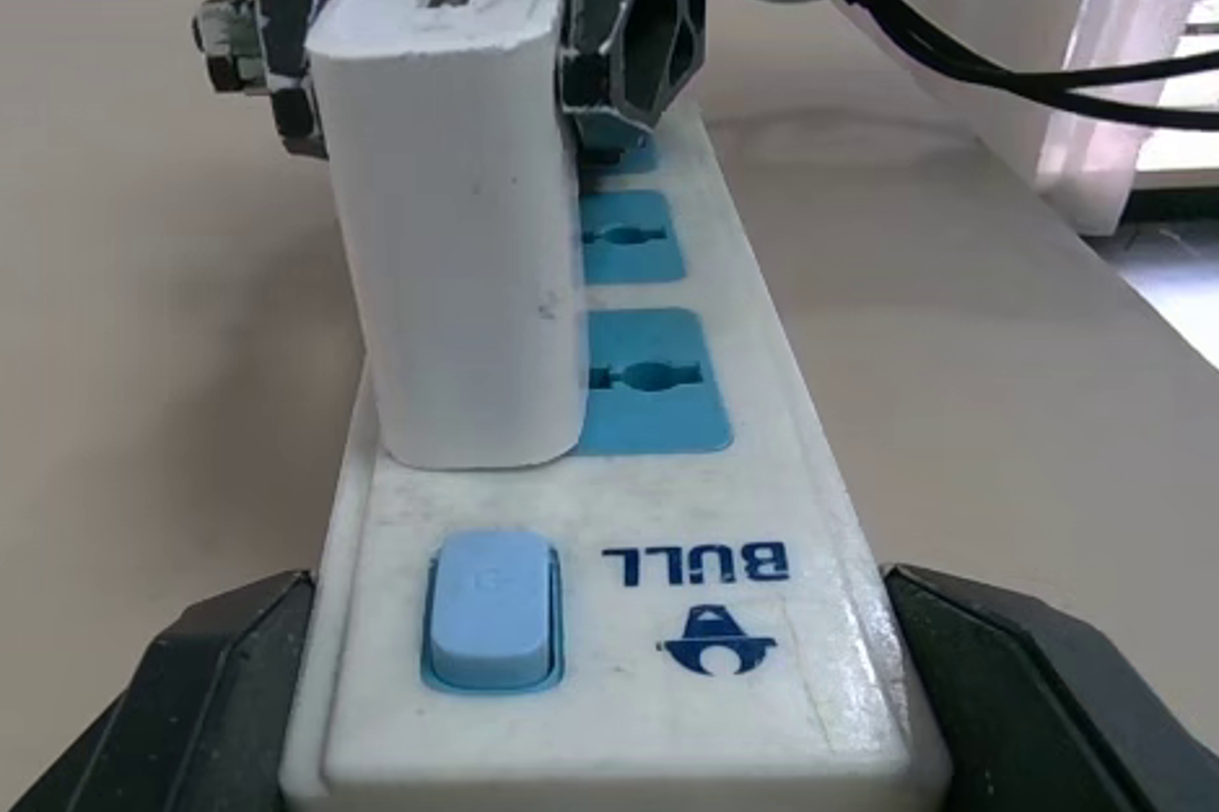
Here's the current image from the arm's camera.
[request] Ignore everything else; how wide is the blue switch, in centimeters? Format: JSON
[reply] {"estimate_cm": 1.2}
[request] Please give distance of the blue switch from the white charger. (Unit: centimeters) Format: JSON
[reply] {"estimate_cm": 3.7}
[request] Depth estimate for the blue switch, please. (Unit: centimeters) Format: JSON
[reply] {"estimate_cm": 9.5}
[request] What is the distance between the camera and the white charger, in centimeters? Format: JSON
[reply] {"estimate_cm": 9.5}
